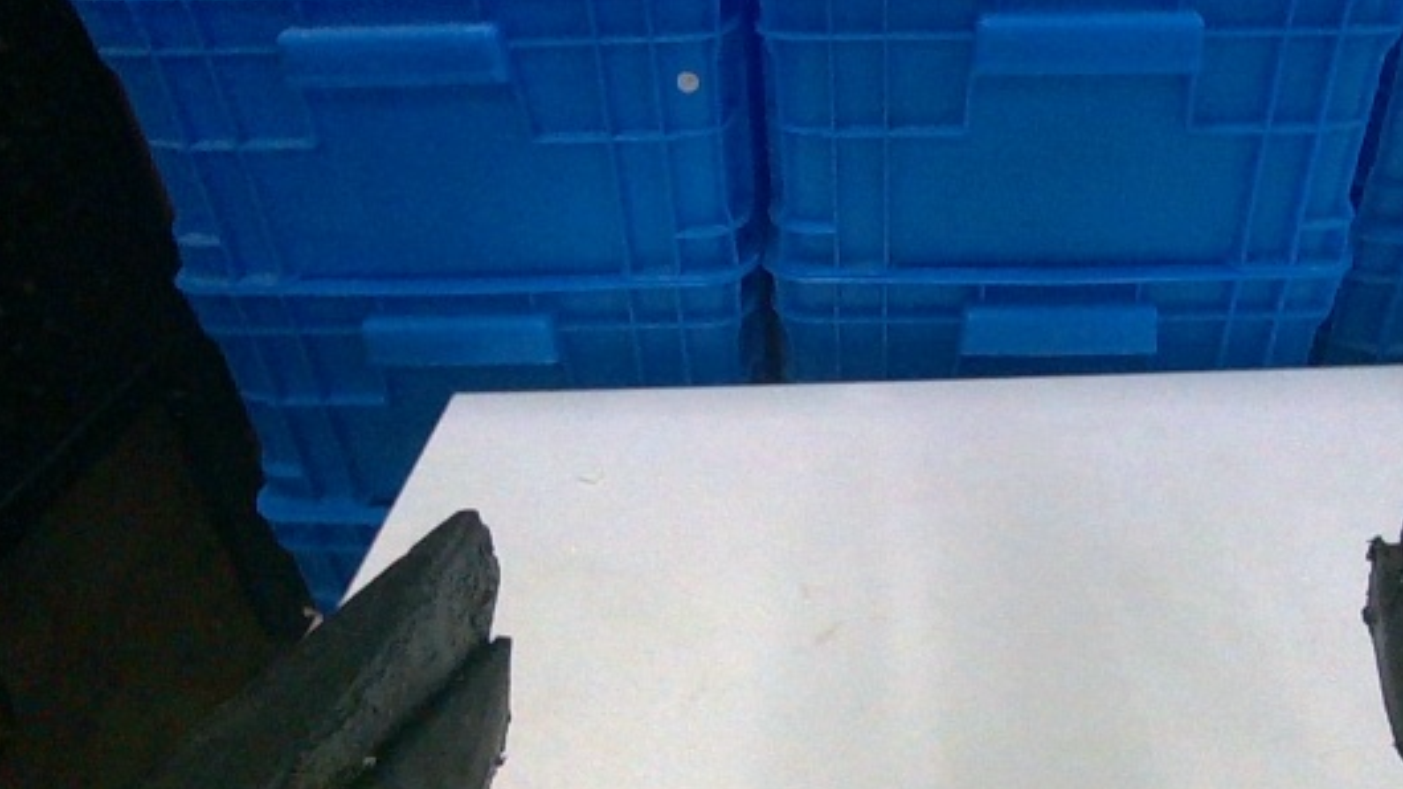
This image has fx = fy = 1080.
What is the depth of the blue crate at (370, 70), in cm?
51.8
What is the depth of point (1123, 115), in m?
0.522
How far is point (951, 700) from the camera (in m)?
0.396
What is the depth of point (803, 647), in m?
0.420
